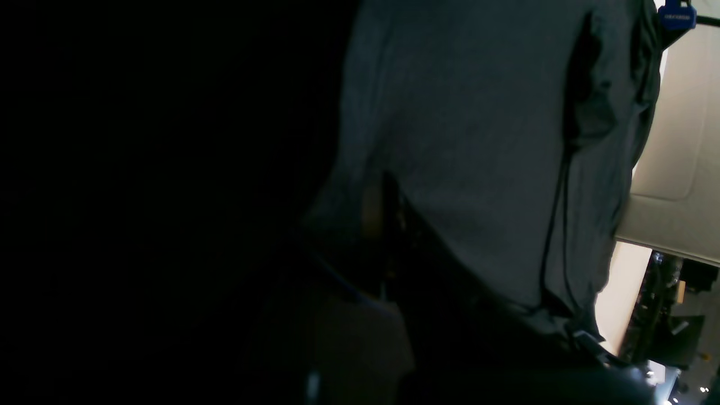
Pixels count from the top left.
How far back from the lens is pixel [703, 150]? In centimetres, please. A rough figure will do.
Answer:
Approximately 60 cm.
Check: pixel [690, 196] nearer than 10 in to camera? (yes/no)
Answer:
no
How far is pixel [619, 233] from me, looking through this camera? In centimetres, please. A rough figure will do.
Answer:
Around 65 cm.
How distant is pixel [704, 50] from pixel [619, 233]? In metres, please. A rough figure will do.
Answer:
approx 0.44 m
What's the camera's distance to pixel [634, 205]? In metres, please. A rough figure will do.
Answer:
It's about 0.64 m away.
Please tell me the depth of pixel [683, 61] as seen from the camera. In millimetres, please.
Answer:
I'd say 662 mm.
